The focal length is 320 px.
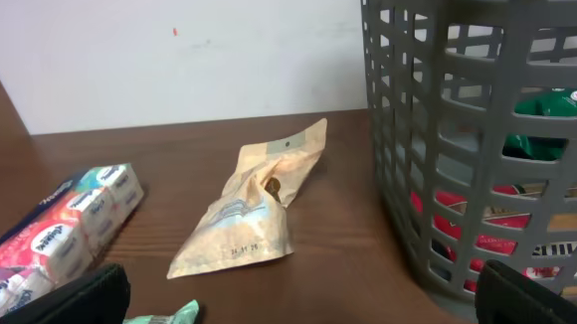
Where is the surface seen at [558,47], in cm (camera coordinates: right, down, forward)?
(30.2, -12.8, 36.7)

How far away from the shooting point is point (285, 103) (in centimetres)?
62.5

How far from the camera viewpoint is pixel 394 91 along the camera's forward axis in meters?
0.242

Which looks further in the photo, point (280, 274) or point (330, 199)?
point (330, 199)

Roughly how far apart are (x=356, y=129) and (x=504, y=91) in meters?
0.415

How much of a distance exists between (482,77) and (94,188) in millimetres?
372

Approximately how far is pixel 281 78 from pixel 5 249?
1.519 feet

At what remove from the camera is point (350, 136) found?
536mm

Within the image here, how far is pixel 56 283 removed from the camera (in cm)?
27.5

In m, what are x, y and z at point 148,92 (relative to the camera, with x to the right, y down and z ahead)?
(-0.268, -0.133, 0.615)

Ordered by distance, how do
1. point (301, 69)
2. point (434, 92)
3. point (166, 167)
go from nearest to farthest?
point (434, 92) → point (166, 167) → point (301, 69)

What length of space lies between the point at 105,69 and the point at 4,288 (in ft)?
1.505

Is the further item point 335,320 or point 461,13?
point 335,320

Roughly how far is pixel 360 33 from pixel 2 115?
692 mm

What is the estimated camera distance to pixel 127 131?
63.7cm

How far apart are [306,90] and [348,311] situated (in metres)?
0.430

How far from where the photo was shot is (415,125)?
215mm

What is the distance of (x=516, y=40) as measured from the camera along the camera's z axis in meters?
0.128

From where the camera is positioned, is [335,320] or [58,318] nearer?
[58,318]

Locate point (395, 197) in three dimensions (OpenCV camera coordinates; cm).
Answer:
(10.2, 3.4, 31.0)

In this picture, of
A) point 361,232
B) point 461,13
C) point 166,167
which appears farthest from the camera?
point 166,167

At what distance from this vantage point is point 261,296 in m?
0.287

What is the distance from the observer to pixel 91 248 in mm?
323
